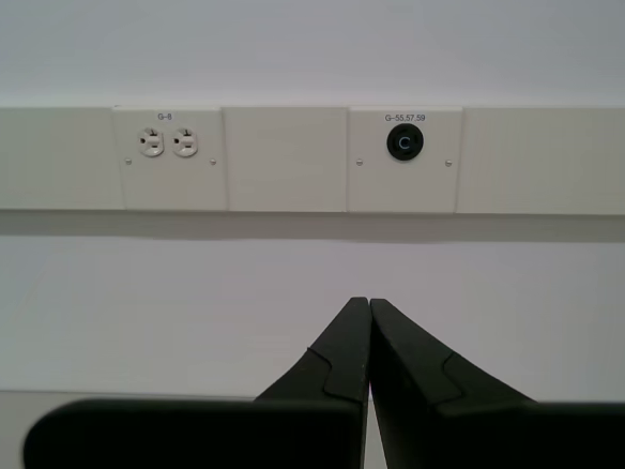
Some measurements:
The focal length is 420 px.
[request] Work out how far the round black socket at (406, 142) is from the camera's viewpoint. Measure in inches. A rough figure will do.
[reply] 18 inches.
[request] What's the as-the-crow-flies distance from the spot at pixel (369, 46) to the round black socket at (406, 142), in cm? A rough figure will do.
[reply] 11 centimeters.
